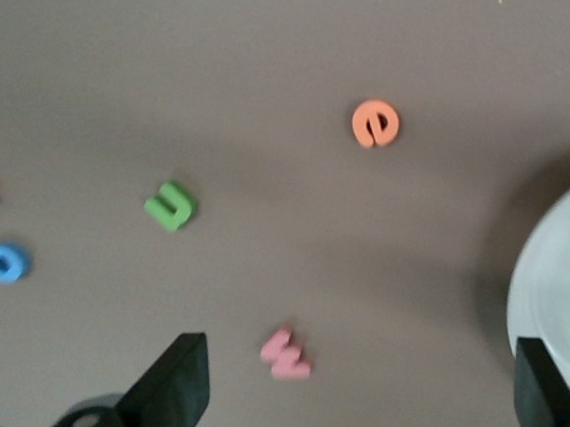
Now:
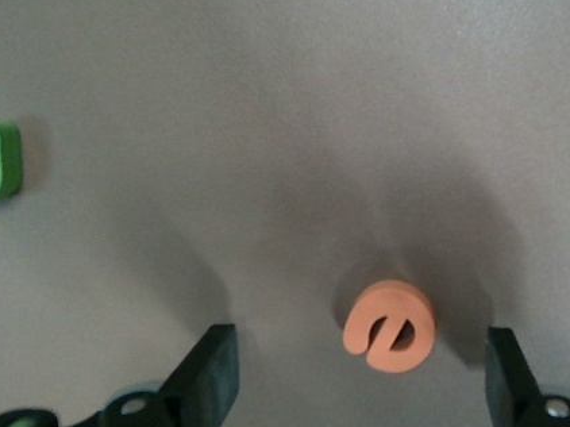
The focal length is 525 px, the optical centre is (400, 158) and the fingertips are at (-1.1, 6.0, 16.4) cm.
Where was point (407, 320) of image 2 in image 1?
[379, 115]
